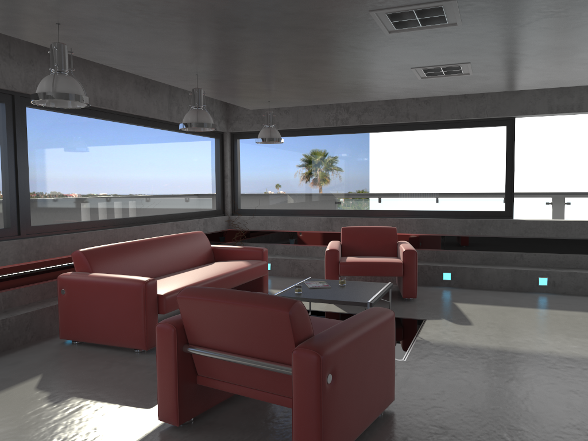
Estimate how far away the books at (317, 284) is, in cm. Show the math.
Edges: (306, 284), (329, 285)
Real size ≈ 25.4 cm
Apparent size = √((329 − 306)² + (285 − 284)²) = 23 px
Focal length ≈ 510 px
Depth = focal length × real size / apparent size = 510 × 25.4 / 23 = 563.2 cm
